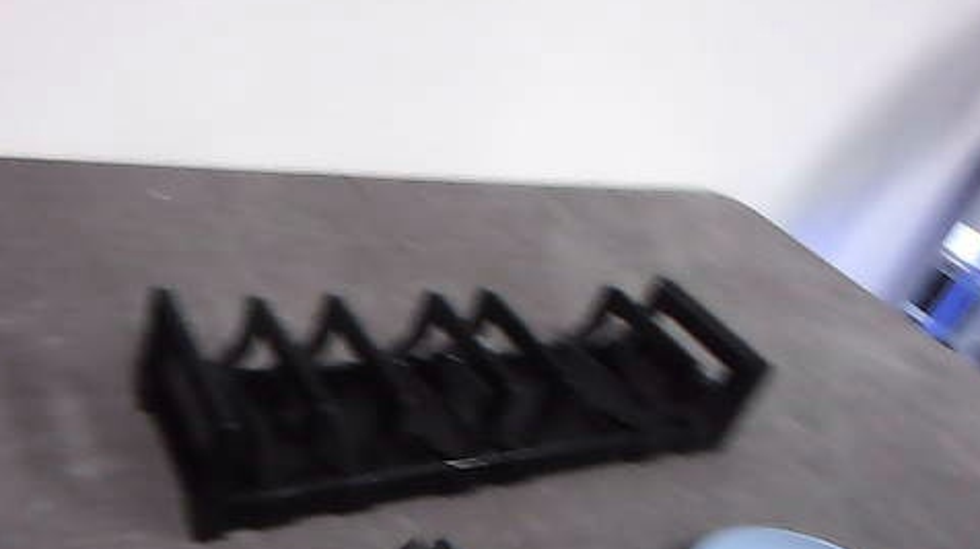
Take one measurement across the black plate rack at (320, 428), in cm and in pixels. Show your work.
Real span ≈ 40.1 cm
Opposite edges: (151, 414), (746, 402)
Span in the image = √((746 − 151)² + (414 − 402)²) = 595 px
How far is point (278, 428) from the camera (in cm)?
52.5
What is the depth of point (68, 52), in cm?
70.1
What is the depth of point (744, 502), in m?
0.644
